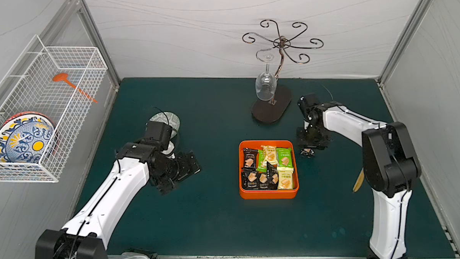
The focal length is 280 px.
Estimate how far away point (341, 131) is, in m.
0.702
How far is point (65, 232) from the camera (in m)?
0.422
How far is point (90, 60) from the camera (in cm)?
73.3
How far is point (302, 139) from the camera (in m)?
0.930
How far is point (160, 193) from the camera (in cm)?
77.0
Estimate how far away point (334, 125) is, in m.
0.727
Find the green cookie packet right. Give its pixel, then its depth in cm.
(284, 155), 96.7 cm
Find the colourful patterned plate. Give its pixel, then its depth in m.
(38, 142), 0.635 m
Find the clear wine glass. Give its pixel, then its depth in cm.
(264, 86), 94.7 cm
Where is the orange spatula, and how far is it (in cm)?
(62, 77), 79.2 cm
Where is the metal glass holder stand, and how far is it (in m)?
(283, 95), 1.112 m
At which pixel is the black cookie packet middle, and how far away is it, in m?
(272, 169), 0.921 m
